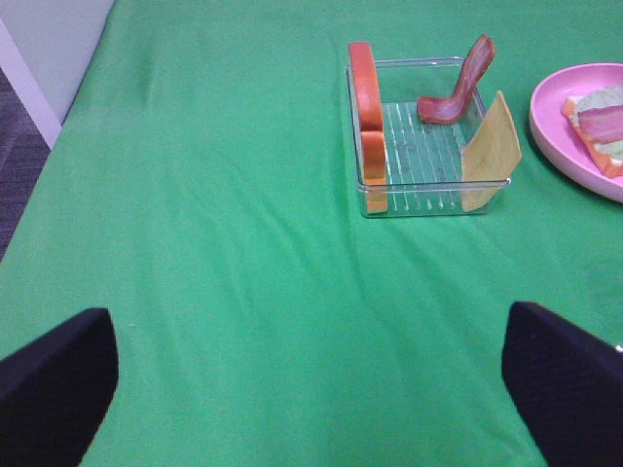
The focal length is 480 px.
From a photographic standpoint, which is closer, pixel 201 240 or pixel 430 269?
pixel 430 269

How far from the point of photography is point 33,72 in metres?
0.516

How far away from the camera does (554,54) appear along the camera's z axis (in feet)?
2.016

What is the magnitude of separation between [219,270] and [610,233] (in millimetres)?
352

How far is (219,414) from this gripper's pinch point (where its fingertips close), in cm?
25.9

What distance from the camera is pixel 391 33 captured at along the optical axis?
2.166ft

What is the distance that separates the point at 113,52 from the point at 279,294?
1.459ft

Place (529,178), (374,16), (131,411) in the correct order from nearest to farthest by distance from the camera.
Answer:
(131,411)
(529,178)
(374,16)

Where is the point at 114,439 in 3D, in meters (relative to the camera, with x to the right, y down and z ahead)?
(-0.136, 0.158, 0.337)

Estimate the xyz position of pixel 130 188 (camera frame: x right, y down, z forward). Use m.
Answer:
(-0.181, -0.024, 0.490)

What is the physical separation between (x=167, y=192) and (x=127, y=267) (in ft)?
0.300

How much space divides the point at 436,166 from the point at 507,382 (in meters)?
0.395

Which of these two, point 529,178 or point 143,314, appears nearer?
point 143,314

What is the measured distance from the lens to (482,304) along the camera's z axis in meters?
0.395

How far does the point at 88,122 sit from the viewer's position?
1.831 ft

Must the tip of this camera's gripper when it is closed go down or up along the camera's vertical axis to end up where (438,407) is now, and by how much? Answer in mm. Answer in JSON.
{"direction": "down", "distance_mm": 107}

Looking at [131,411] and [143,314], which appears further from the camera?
[143,314]

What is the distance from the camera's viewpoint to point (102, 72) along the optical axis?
0.621m

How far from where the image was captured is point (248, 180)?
19.36 inches

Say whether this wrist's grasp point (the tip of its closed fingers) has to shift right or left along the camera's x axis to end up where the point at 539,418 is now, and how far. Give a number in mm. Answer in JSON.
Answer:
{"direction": "right", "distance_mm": 50}

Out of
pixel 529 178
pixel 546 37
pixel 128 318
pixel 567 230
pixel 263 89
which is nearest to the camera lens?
pixel 128 318

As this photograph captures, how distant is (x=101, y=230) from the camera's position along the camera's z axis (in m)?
0.456

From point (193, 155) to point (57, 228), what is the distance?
14.9 cm

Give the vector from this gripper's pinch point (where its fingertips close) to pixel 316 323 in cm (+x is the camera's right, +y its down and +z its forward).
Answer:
(0.6, 5.8, 26.7)

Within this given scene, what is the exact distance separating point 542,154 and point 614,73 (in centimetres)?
15.0

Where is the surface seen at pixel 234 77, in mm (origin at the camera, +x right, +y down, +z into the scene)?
(-95, -170, 607)

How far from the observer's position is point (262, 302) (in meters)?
0.401
